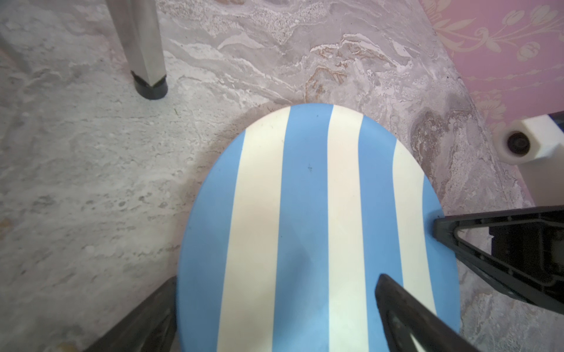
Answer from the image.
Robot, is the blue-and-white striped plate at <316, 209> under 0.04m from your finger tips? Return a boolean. False
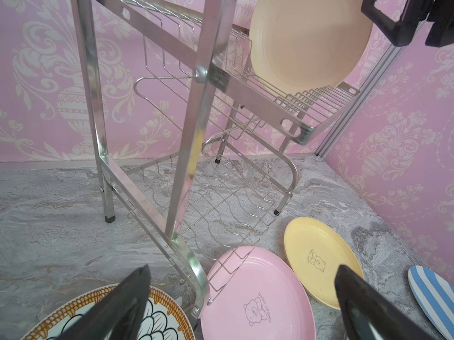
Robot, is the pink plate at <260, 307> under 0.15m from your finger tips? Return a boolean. False
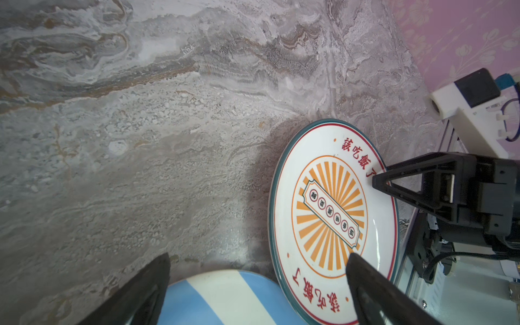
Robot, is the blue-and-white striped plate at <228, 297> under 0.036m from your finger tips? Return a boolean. False
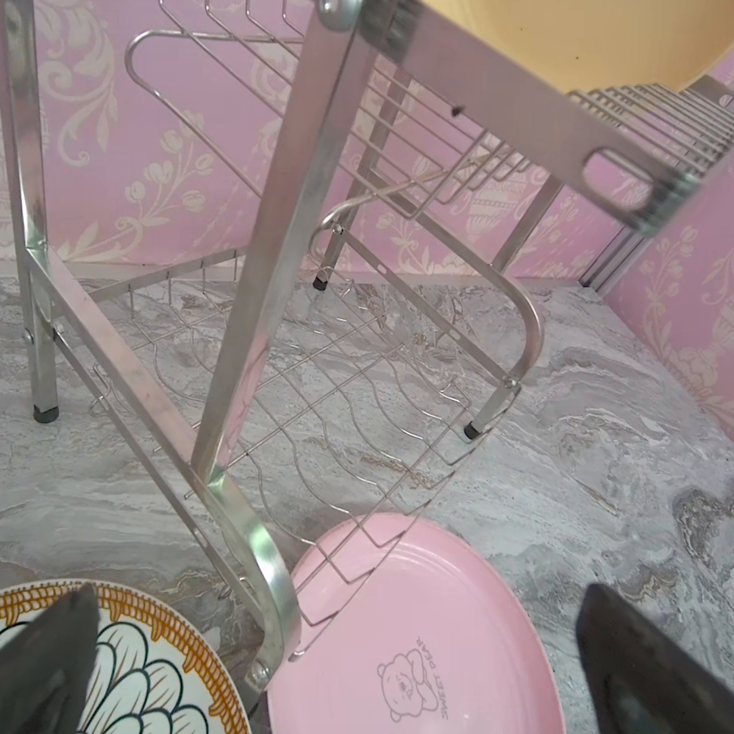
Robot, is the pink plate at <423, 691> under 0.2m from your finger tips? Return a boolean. False
